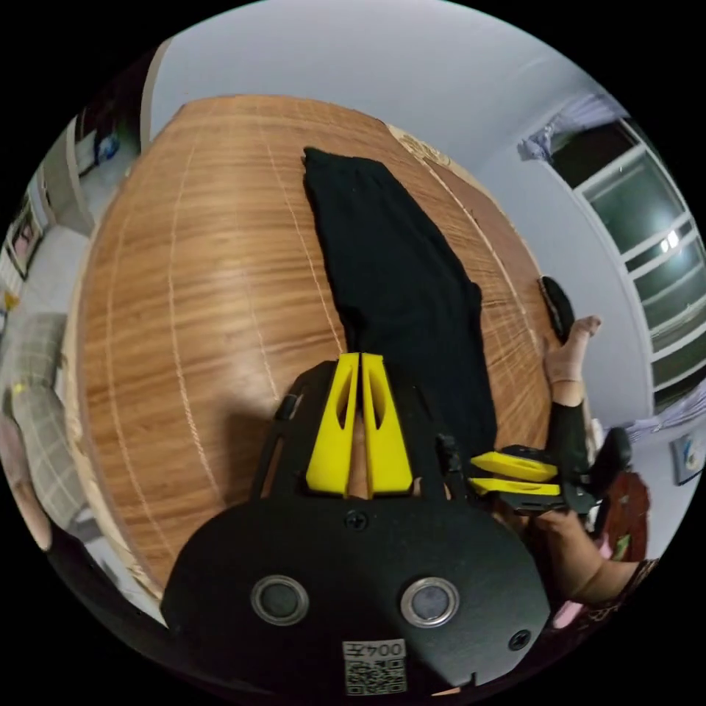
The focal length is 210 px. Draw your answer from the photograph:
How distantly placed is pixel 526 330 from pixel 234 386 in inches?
25.02

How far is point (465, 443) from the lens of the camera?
23.2cm

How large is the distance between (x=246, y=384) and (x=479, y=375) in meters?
0.295

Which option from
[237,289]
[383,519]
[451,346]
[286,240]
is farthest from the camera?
[451,346]

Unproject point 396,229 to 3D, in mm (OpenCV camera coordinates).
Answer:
(64, -200, 278)

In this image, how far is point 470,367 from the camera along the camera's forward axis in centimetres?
26.9

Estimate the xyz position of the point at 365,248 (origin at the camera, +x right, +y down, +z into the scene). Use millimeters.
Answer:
(14, -142, 241)

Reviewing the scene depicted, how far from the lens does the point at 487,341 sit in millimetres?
329

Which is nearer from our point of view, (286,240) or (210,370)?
(210,370)

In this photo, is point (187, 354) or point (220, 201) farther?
point (220, 201)

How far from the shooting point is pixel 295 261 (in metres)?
0.205

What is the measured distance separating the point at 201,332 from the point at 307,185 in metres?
0.260

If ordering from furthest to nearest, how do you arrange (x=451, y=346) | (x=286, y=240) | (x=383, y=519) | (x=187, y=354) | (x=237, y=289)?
(x=451, y=346), (x=286, y=240), (x=237, y=289), (x=187, y=354), (x=383, y=519)

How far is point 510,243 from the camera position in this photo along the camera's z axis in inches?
25.63

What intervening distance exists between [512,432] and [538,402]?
0.611 ft

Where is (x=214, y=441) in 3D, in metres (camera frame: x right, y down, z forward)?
(-0.110, 0.064, 0.133)

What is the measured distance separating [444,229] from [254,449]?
1.678 feet

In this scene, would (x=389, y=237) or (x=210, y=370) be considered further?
(x=389, y=237)

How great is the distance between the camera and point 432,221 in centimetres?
33.0

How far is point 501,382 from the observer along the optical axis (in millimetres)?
321

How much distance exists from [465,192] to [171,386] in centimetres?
104.1

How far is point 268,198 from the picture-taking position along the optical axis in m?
0.210

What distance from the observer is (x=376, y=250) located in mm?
248
